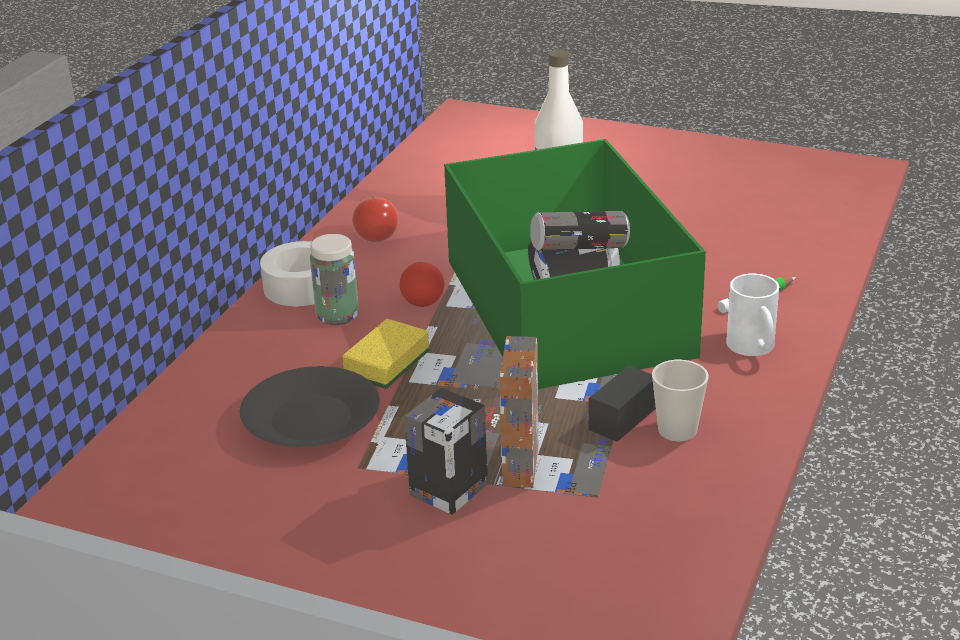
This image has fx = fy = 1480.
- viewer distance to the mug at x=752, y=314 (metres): 2.04
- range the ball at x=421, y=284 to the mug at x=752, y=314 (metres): 0.48
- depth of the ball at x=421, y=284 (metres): 2.17
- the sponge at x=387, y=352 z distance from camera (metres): 2.05
